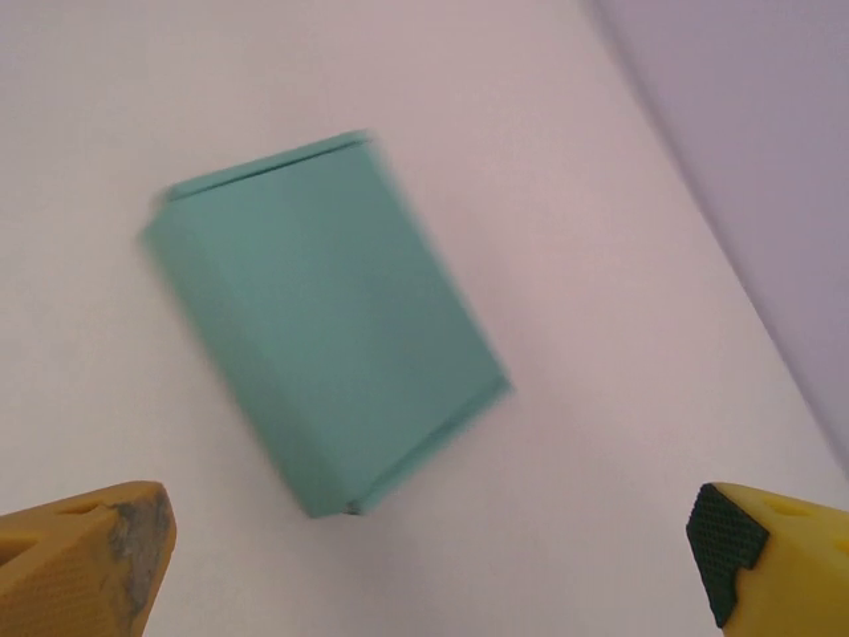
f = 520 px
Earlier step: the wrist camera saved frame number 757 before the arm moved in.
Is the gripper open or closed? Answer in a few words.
It is open.

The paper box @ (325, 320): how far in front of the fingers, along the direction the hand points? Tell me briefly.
123mm.

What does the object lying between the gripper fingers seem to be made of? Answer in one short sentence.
It seems to be made of folded paper or thin card.

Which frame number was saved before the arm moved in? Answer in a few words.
Frame number 757

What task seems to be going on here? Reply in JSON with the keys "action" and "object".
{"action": "reaching to pick up", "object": "teal box-like item"}

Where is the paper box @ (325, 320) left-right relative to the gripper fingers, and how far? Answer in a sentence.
That's 43mm to the left.

